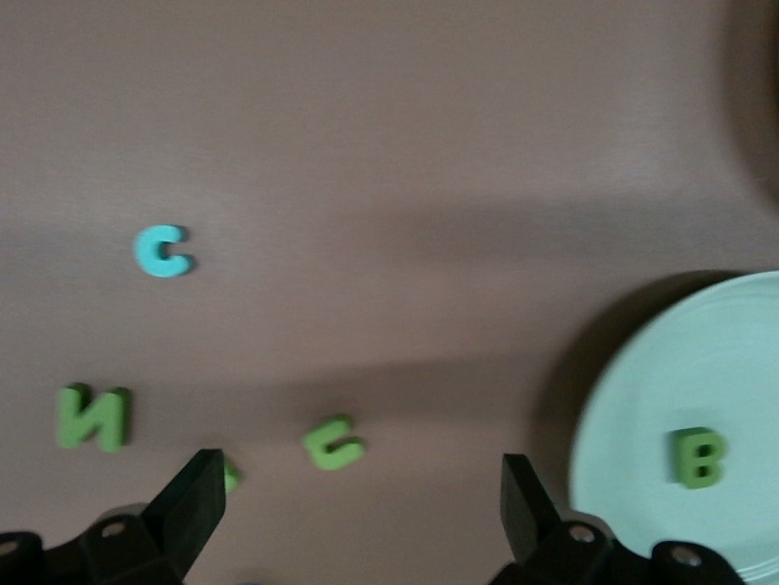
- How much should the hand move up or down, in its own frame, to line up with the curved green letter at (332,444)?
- 0.9 in down
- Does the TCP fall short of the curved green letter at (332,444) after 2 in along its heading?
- yes
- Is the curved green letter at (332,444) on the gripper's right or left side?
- left
